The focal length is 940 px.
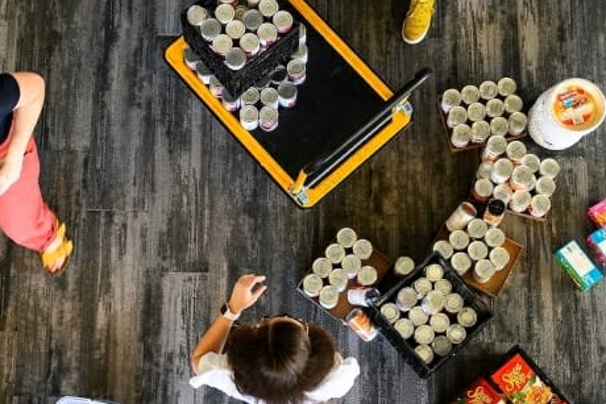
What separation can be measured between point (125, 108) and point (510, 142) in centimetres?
174

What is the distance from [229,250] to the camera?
4.21 metres

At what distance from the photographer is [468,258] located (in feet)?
13.5

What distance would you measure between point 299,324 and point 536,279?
1.59m

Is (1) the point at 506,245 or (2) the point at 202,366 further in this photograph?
(1) the point at 506,245

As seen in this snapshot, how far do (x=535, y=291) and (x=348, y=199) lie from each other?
2.96ft

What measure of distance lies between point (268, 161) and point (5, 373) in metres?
1.47

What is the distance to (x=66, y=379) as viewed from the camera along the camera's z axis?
4.10 meters

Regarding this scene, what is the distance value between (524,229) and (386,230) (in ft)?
2.01

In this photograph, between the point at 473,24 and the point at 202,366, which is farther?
the point at 473,24

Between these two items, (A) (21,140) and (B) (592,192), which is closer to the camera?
(A) (21,140)

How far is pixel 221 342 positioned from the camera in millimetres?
3765

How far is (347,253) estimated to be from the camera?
4112mm

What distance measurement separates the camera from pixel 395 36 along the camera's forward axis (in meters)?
4.42

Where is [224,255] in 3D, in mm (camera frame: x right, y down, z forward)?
(-353, 239, 4208)

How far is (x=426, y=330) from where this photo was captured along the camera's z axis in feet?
12.9

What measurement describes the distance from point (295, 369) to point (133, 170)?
166 cm

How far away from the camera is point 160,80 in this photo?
169 inches

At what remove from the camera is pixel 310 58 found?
4191 mm

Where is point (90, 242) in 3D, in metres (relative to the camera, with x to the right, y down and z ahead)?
(-0.96, 0.18, 4.19)

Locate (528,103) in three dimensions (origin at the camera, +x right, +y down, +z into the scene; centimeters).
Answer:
(103, -46, 436)
